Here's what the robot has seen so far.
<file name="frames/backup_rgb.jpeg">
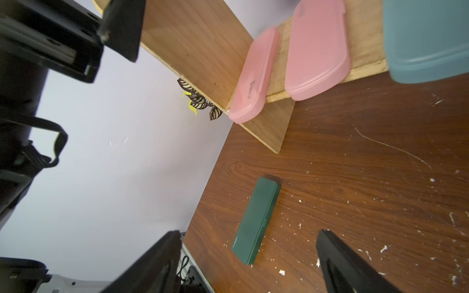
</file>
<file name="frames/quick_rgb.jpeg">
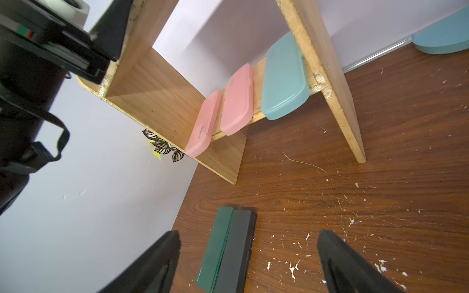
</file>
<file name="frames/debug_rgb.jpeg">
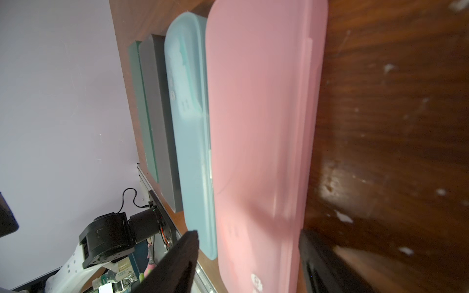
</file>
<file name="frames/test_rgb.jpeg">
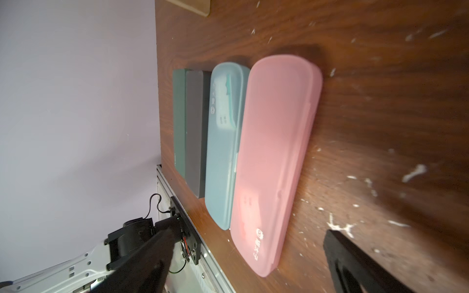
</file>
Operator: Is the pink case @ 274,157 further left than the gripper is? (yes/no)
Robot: no
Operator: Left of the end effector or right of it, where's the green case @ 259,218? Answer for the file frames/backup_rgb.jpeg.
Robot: right
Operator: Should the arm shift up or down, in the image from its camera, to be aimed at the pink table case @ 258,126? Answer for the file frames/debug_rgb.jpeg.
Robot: up
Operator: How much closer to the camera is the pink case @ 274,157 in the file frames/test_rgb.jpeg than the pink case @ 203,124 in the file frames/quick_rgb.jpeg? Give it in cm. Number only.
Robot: 25.5
